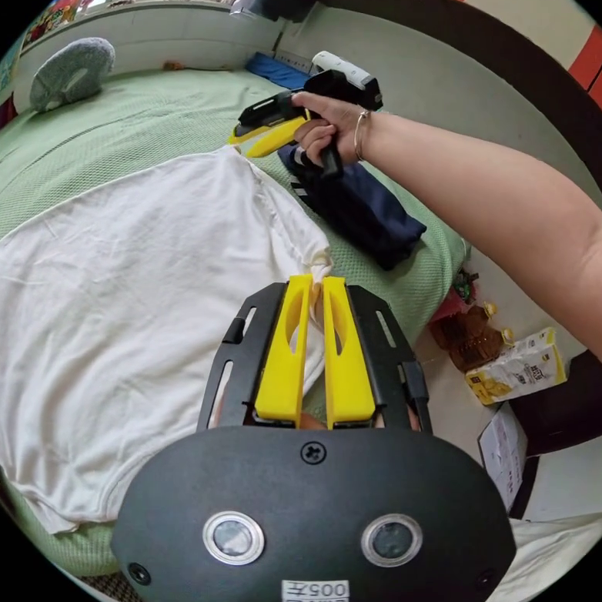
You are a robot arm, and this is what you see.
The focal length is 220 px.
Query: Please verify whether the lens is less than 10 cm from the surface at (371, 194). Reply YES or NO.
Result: NO.
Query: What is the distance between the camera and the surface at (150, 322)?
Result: Roughly 16.7 cm.
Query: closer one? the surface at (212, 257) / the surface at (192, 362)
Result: The surface at (192, 362).
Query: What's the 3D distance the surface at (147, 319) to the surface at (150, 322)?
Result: Roughly 0.4 cm.
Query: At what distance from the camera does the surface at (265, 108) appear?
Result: Roughly 19.6 cm.
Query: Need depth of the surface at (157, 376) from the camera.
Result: Roughly 15.1 cm.
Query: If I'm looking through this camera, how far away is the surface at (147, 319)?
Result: Roughly 16.7 cm.
